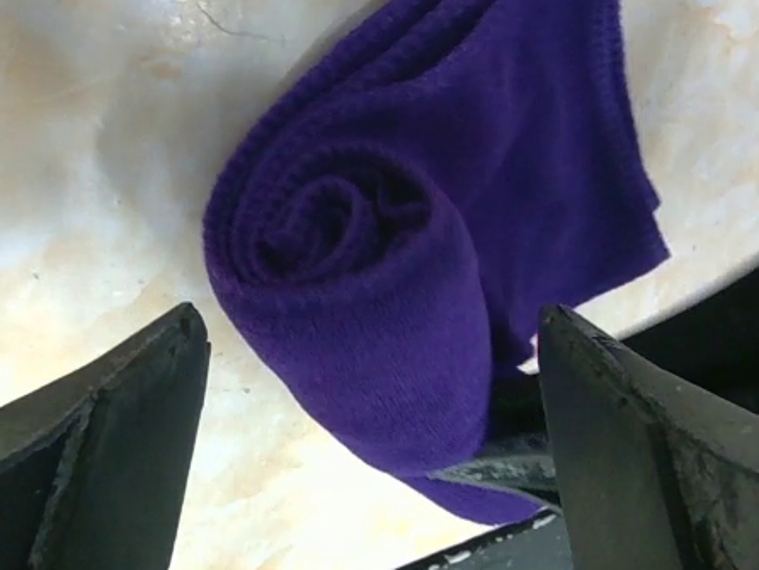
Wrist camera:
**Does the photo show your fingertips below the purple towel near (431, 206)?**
Yes

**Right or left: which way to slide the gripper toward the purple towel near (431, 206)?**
Right

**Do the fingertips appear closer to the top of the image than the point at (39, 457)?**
Yes

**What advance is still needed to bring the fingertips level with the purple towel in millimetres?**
31 millimeters

